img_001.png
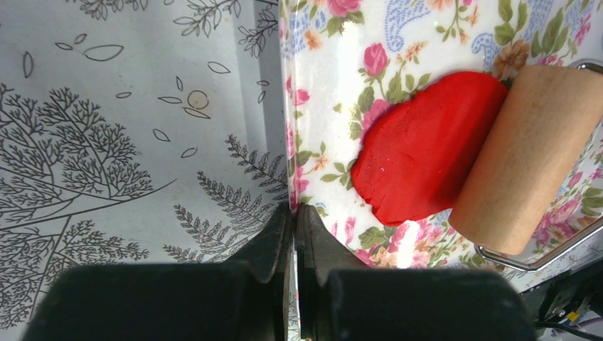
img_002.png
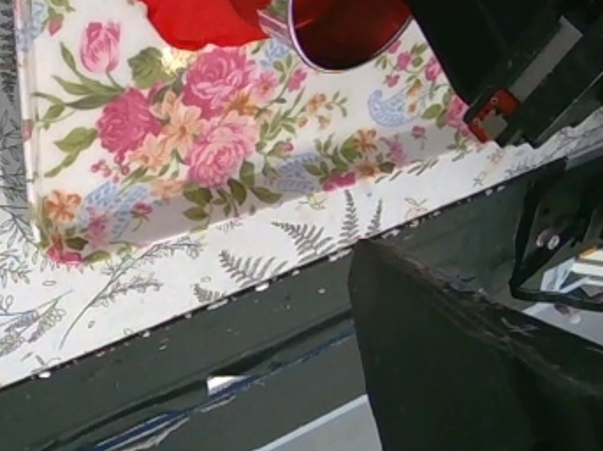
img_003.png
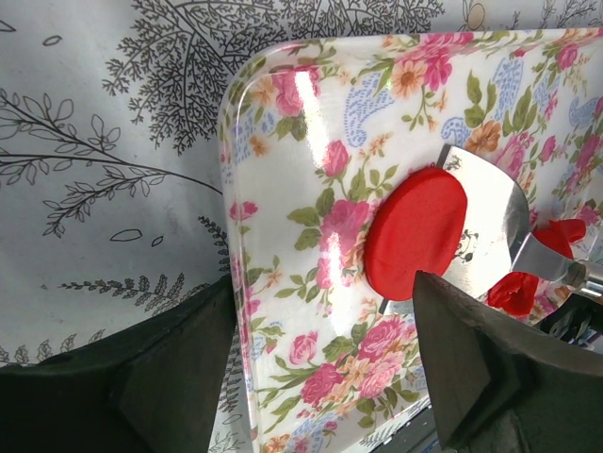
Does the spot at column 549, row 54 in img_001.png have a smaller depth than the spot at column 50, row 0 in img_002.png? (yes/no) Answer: yes
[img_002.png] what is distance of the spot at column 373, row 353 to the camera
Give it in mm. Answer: 142 mm
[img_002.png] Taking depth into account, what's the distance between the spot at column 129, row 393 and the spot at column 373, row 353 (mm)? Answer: 243 mm
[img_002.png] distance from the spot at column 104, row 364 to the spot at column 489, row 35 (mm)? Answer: 211 mm
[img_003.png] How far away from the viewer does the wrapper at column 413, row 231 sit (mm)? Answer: 181 mm
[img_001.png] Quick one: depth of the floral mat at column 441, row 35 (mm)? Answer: 138 mm
